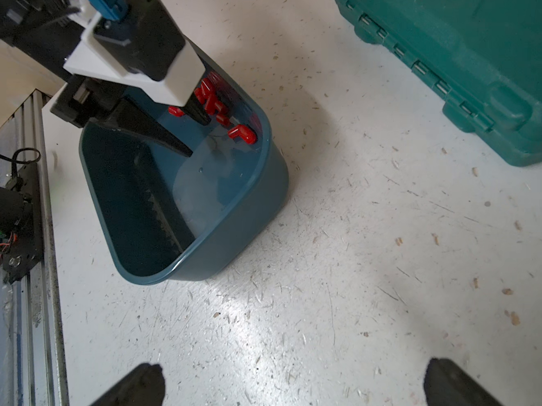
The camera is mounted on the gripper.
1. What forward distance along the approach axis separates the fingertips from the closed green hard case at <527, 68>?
~110mm.
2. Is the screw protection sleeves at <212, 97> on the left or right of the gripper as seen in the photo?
Left.
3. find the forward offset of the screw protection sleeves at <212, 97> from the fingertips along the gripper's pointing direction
~252mm.
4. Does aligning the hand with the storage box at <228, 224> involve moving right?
No.
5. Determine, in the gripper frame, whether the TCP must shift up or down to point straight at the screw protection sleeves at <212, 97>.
Up.
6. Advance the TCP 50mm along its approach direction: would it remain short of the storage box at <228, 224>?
Yes.
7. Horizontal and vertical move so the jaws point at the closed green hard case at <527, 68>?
130mm right, then 92mm up.
